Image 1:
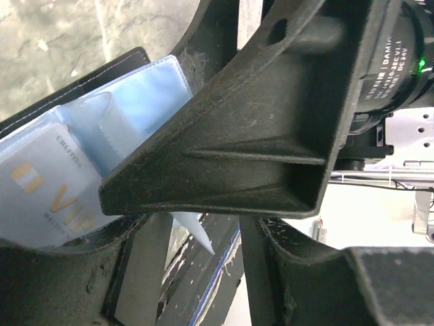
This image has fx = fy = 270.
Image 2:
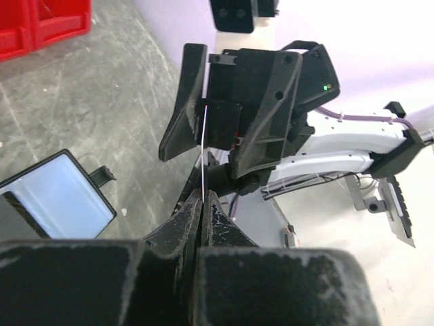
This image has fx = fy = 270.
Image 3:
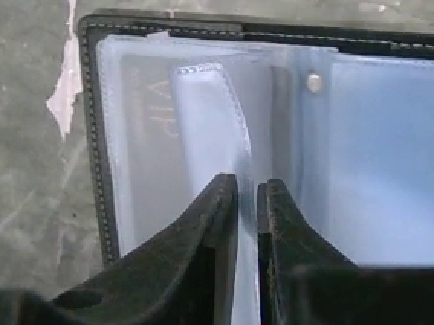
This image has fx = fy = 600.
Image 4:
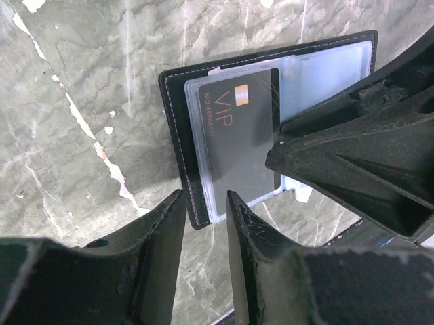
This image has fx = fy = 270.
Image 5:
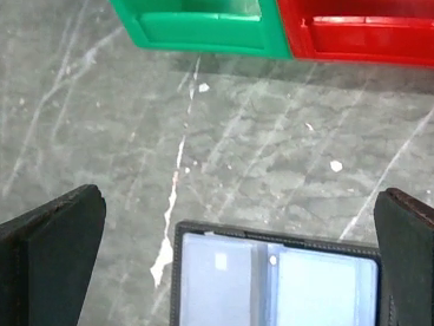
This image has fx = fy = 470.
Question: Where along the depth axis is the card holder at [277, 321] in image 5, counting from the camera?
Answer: Roughly 288 millimetres.

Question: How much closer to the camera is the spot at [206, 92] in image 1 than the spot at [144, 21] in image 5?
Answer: 218 millimetres.

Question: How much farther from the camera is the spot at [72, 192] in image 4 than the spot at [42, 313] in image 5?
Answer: 29 millimetres.

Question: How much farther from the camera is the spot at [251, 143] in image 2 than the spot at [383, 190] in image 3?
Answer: 41 millimetres.

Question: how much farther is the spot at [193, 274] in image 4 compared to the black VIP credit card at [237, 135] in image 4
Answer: Roughly 43 millimetres.

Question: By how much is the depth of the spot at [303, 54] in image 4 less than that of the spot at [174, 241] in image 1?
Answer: 48 millimetres.

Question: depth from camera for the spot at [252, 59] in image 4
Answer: Roughly 151 millimetres.

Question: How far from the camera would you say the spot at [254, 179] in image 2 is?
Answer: Roughly 471 millimetres.

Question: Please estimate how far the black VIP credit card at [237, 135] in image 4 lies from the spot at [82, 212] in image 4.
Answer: Roughly 99 millimetres.

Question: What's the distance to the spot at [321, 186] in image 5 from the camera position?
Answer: Roughly 283 millimetres.

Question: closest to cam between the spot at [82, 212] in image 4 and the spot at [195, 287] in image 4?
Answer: The spot at [82, 212] in image 4.

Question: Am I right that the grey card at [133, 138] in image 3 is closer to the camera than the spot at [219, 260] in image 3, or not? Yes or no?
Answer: No.

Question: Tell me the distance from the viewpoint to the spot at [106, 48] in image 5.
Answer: Roughly 385 millimetres.

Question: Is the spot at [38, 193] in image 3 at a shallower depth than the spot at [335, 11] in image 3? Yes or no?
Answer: No.

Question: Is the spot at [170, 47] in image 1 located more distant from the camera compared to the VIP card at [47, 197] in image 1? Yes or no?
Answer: Yes.

